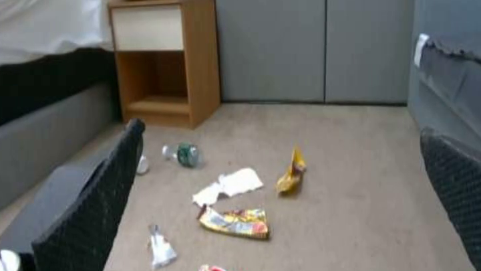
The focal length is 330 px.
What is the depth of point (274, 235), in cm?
82.0
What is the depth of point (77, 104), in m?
1.293
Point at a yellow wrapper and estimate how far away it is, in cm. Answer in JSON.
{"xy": [288, 182], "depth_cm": 98.6}
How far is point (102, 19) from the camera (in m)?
1.353
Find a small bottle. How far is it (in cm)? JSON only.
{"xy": [186, 153], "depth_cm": 113.4}
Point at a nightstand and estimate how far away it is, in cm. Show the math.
Pixel: (175, 100)
Edges: (117, 67), (217, 61)
Apparent size = √((217 − 117)² + (67 − 61)²) = 100 px
True size ≈ 46.1 cm
Distance = focal length × true size / apparent size = 330 × 46.1 / 100 = 152.1 cm
